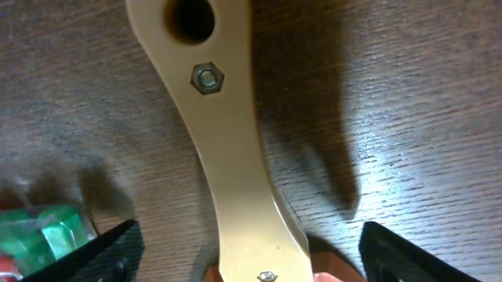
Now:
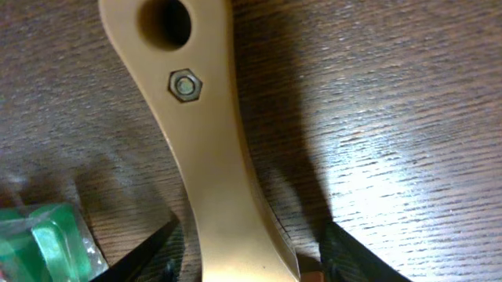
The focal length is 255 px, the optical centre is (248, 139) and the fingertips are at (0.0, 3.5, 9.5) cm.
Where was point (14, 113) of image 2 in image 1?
[20, 122]
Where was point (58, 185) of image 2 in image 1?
[62, 187]
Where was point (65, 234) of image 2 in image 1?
[72, 233]
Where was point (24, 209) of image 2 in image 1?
[32, 210]
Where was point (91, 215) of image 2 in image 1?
[94, 213]
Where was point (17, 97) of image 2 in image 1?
[22, 108]
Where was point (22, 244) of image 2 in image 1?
[33, 242]
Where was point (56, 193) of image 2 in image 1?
[60, 194]
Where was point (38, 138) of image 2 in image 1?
[42, 145]
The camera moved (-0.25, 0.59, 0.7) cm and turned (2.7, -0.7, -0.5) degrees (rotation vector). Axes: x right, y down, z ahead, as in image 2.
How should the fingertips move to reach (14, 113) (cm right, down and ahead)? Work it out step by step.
In image 1: (20, 122)
Lens distortion: small
With the camera's turn undone = (20, 122) rotated by (-2.7, 0.7, 0.5) degrees = (26, 132)
Parallax in y = 132 - 113 = 19 px
Pixels from centre = 132 - 139 = -7 px
Depth = (focal length * move down - pixels from centre * move ahead) / parallax = (255 * 0.59 - (-7) * 0.7) / 19 = (150.45 - (-4.9)) / 19 = 155.35 / 19 = 8.2 cm
Right of the camera = (x - centre x) * depth / focal length = (14 - 248) * 8.2 / 255 = -7.5 cm
Down from the camera = (y - centre y) * depth / focal length = (113 - 139) * 8.2 / 255 = -0.8 cm
Offset = (right, down, depth) - fingertips = (-7.5, -0.8, 8.2) - (0.0, 3.5, 9.5) = (-7.5, -4.3, -1.3) cm
Is that point where the fingertips would close? no
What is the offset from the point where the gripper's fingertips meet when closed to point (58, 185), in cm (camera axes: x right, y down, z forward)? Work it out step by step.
In image 1: (62, 187)
Lens distortion: small
With the camera's turn undone = (62, 187) rotated by (-2.7, 0.7, 0.5) degrees = (64, 197)
Parallax in y = 197 - 185 = 12 px
Pixels from centre = 197 - 139 = 58 px
Depth = (focal length * move down - pixels from centre * move ahead) / parallax = (255 * 0.59 - 58 * 0.7) / 12 = (150.45 - 40.6) / 12 = 109.85 / 12 = 9.2 cm
Right of the camera = (x - centre x) * depth / focal length = (58 - 248) * 9.2 / 255 = -6.9 cm
Down from the camera = (y - centre y) * depth / focal length = (185 - 139) * 9.2 / 255 = 1.7 cm
Offset = (right, down, depth) - fingertips = (-6.9, 1.7, 9.2) - (0.0, 3.5, 9.5) = (-6.9, -1.8, -0.3) cm
Is that point where the fingertips would close? no
